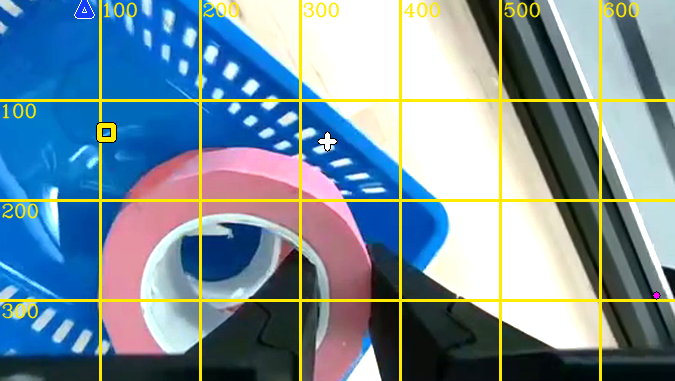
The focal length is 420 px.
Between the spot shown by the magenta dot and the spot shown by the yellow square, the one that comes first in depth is the spot shown by the yellow square.
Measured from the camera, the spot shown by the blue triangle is 16.3 cm away.
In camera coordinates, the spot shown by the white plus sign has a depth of 16.8 cm.
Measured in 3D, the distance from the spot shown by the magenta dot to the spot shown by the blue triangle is 40.0 cm.
